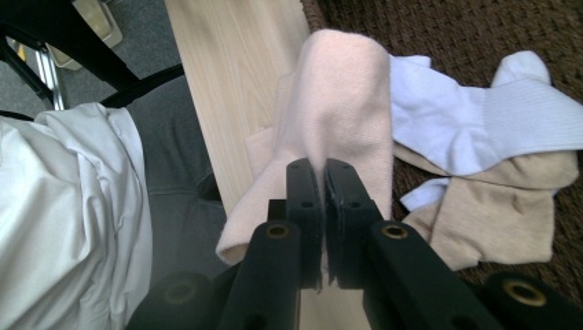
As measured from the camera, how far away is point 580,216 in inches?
9.96

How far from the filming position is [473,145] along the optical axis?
263mm

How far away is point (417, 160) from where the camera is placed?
28.1cm

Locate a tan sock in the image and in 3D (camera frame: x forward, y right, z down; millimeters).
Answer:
(490, 206), at (254, 170, 36)

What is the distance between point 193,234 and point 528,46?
445mm

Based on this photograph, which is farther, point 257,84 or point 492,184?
point 257,84

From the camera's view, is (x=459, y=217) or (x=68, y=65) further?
(x=68, y=65)

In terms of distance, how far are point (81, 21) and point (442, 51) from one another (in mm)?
537

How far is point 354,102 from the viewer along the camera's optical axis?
133 mm

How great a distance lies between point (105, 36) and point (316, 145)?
1446mm

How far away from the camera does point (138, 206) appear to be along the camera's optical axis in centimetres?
40.5

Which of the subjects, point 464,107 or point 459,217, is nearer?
point 459,217

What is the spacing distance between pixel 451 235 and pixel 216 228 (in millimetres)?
304

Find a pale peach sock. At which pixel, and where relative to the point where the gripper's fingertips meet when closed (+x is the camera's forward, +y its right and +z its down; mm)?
[340,103], offset (20, 13, -33)

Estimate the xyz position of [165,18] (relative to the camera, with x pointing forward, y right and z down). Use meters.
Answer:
(1.238, -0.522, -0.609)

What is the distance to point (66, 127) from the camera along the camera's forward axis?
415mm

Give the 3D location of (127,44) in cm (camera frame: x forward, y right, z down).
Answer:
(126.9, -70.0, -51.3)

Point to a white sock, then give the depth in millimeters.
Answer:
(475, 117), 269 millimeters

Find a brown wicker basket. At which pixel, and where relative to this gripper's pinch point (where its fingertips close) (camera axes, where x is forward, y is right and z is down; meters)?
(481, 26), offset (0.183, 0.181, -0.144)

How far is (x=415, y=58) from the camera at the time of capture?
0.295 meters

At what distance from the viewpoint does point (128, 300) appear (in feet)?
1.298
